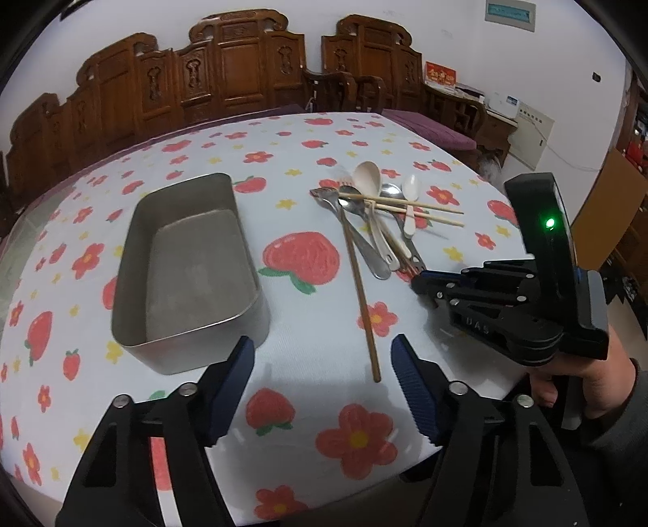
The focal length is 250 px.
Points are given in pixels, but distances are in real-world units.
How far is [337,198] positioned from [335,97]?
2.563ft

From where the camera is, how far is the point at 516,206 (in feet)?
0.324

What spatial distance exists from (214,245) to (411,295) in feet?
0.705

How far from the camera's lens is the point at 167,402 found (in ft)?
0.200

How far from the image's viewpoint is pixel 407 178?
0.361 m

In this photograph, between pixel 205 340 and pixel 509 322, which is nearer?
pixel 509 322

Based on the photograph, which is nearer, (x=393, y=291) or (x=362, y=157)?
(x=393, y=291)

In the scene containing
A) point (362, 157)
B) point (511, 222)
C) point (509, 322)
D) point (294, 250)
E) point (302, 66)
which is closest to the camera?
point (509, 322)

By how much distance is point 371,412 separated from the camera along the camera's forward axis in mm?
160

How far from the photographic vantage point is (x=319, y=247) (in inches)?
10.45

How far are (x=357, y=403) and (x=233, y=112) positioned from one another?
53.39 inches

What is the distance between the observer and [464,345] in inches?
7.72

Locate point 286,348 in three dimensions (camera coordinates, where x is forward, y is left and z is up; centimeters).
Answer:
(19.1, 3.0, -5.8)

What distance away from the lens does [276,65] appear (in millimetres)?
943

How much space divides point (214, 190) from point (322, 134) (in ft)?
1.127

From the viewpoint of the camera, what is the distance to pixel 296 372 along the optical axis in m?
0.178

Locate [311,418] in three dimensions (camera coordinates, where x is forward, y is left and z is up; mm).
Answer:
(156, 9, -101)

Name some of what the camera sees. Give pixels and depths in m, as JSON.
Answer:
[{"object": "loose chopstick", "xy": [362, 300], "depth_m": 0.222}, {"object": "empty rectangular metal tray", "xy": [194, 352], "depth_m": 0.155}]
